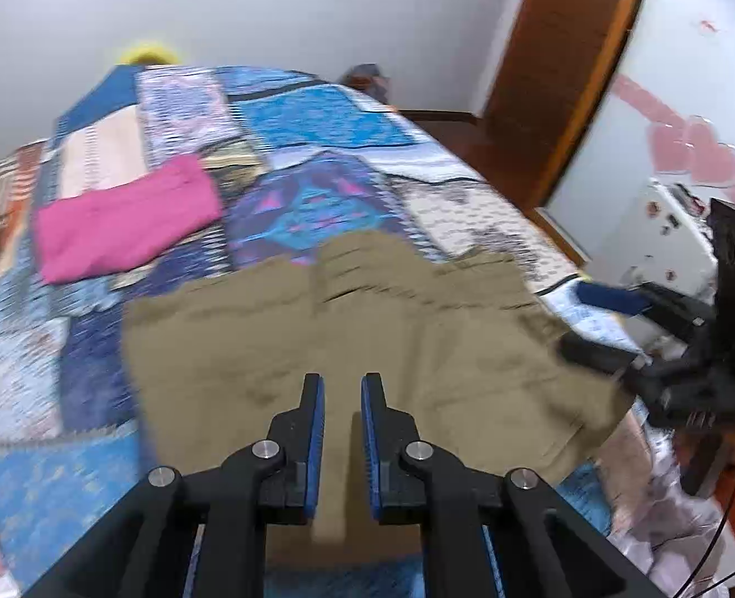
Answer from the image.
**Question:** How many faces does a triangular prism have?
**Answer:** Five faces

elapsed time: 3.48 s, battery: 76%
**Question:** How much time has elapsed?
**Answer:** 3.48 s

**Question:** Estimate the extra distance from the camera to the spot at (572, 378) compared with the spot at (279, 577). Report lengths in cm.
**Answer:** About 7.5 centimeters

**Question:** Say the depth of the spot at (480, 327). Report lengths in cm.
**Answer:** About 21.2 centimeters

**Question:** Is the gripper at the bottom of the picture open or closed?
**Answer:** It is open, with a gap between its two fingers.

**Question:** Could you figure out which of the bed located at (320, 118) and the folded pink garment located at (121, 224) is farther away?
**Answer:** The bed

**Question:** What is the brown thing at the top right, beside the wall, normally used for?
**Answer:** It is a door, used to close off or enter a room.

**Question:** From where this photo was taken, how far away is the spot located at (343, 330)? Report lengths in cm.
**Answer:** About 18.8 centimeters

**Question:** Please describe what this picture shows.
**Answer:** A robot gripper is held over a khaki cloth item spread on a patchwork-patterned cover, with a folded pink cloth nearby and another gripper at the right.

